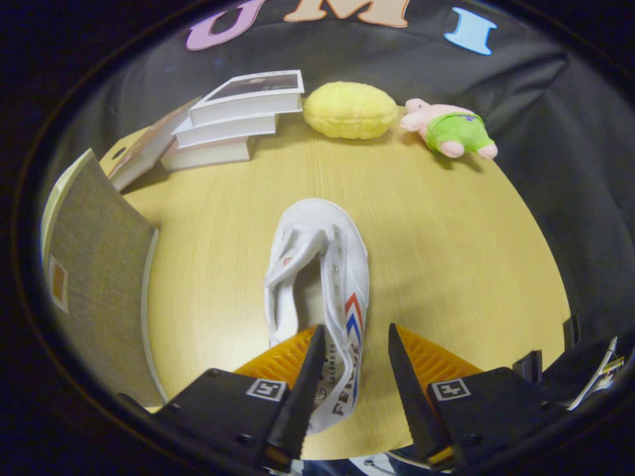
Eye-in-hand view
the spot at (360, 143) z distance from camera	34.5 centimetres
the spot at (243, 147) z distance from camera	28.0 centimetres
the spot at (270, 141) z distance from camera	33.6 centimetres
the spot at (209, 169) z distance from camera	29.4 centimetres
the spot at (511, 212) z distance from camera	27.9 centimetres
